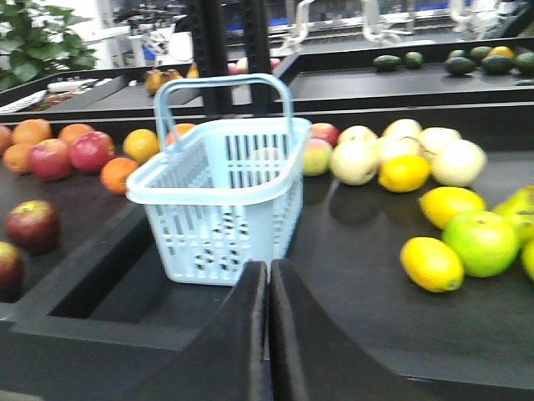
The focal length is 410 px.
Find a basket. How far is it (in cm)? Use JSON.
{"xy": [219, 194], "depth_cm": 44.4}
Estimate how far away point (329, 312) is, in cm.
48.4
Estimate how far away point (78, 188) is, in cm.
91.5
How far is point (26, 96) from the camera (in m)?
1.866
